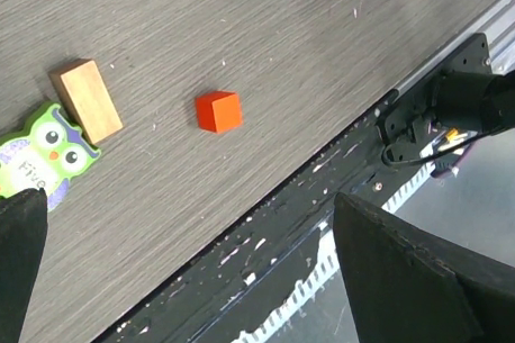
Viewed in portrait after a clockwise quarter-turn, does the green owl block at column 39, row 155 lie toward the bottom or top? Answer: Top.
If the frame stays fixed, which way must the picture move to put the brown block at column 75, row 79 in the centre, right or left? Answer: Right.
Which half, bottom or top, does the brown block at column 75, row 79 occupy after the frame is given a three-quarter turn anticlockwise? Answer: Top.
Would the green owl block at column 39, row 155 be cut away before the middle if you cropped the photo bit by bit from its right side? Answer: No.
